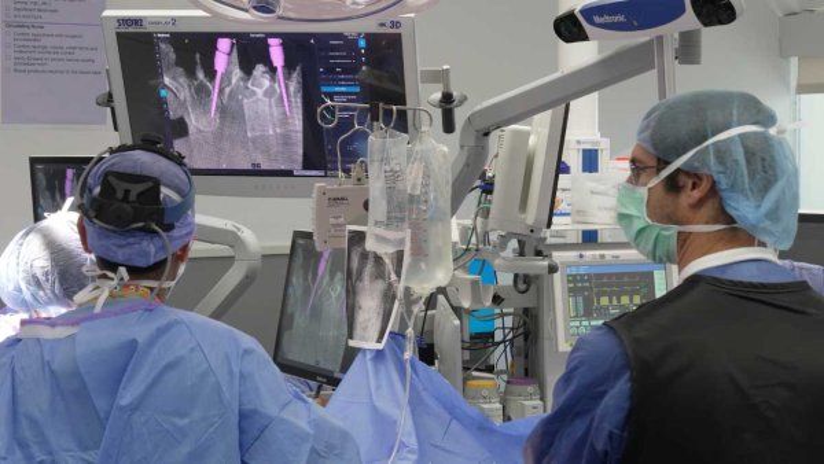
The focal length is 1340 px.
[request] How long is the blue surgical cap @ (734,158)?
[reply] 0.31 m
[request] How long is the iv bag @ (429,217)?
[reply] 0.33 m
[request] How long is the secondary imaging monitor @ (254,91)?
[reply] 0.68 m
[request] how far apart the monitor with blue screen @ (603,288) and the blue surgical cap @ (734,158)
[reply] 1.16 m
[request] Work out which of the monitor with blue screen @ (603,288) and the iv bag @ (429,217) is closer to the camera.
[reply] The iv bag
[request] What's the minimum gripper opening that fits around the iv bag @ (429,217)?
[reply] 0.09 m
